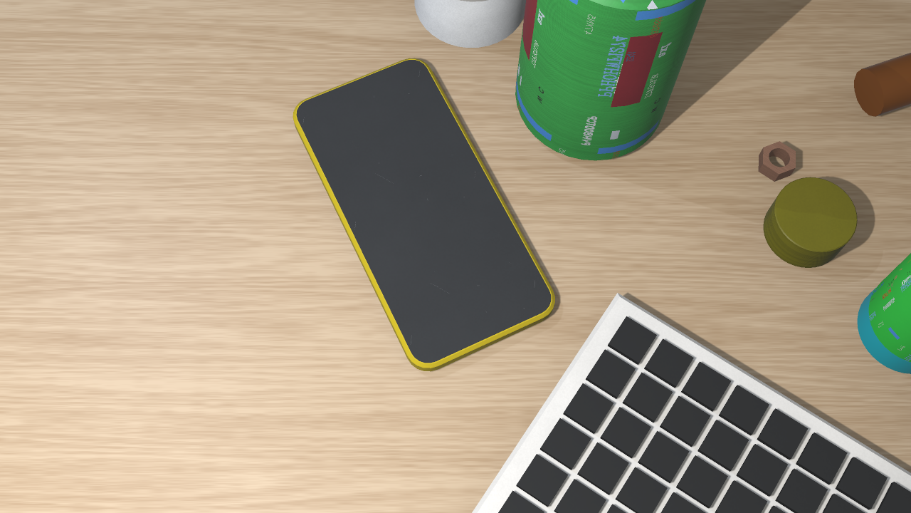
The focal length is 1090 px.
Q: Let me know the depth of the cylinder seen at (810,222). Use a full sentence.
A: In this image, the depth of the cylinder seen at (810,222) is roughly 20in.
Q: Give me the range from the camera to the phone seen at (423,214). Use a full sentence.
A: In this image, the depth of the phone seen at (423,214) is roughly 20in.
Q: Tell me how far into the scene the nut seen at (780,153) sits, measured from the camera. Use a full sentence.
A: From the lens, the nut seen at (780,153) is about 21in away.
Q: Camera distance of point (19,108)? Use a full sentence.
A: From where the picture was taken, point (19,108) is about 22in away.
